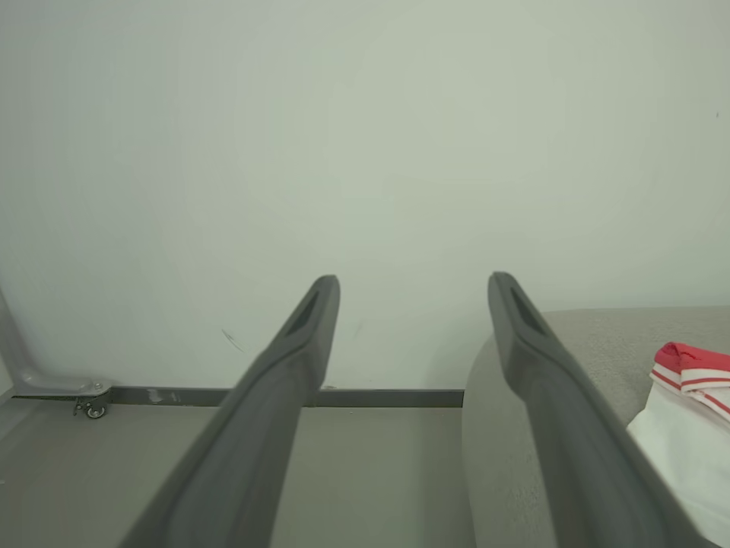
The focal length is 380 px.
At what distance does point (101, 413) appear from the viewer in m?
0.876

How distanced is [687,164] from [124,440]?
120.7 centimetres

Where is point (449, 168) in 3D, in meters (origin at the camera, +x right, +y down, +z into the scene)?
(0.144, -0.180, 0.646)

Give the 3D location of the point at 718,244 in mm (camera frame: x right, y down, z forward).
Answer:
(645, -57, 624)

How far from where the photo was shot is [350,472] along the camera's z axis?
0.703 m

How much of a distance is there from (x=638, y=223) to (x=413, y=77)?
465 millimetres

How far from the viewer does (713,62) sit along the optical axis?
1.723 feet

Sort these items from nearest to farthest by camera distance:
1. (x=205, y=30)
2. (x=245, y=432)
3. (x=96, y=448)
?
1. (x=245, y=432)
2. (x=205, y=30)
3. (x=96, y=448)

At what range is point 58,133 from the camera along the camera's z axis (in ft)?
2.341

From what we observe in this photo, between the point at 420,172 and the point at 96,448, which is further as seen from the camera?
the point at 96,448

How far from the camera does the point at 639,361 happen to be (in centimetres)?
36.5

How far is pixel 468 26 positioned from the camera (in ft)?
1.858

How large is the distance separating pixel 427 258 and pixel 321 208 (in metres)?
0.217

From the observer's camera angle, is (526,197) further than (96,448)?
No

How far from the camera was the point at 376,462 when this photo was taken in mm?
719

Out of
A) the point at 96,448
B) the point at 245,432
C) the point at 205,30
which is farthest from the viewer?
the point at 96,448

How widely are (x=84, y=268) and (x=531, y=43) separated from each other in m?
0.923

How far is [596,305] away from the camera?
2.306ft

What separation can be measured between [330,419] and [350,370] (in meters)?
0.123

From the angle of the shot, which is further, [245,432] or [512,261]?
[512,261]

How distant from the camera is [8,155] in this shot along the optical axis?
74.0 cm

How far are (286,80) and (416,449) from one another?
28.31 inches

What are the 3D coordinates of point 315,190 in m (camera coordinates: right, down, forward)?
(-0.087, -0.148, 0.691)
